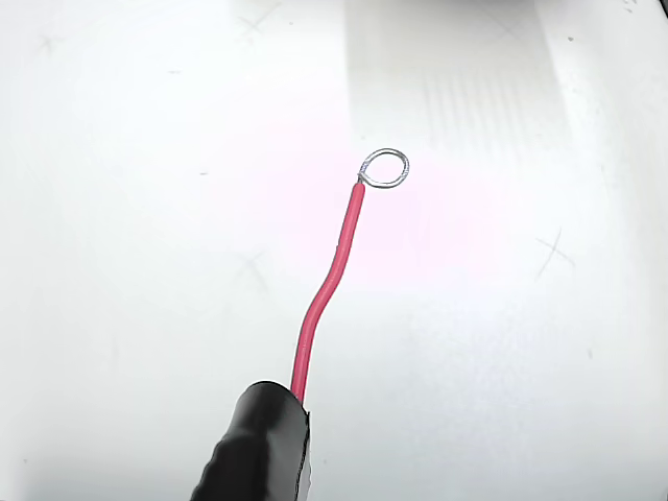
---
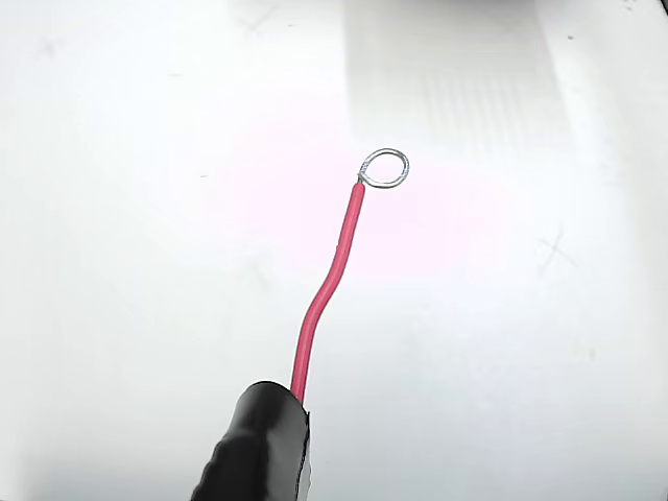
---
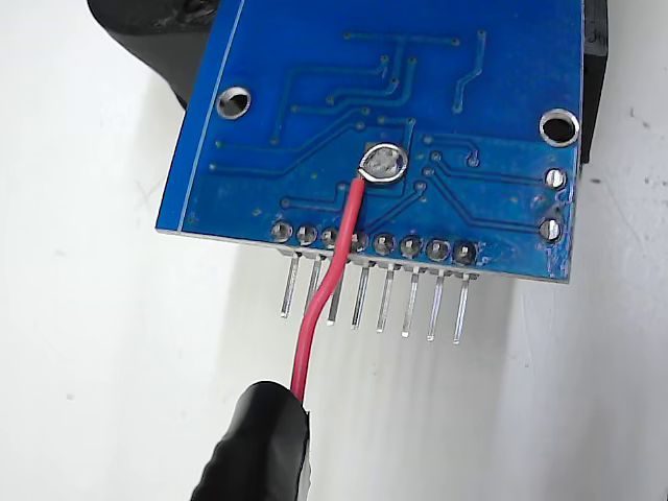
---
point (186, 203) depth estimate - 6 inches
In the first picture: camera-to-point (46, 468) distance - 9 inches
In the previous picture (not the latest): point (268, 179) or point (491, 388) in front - point (491, 388)
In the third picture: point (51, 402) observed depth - 9 inches
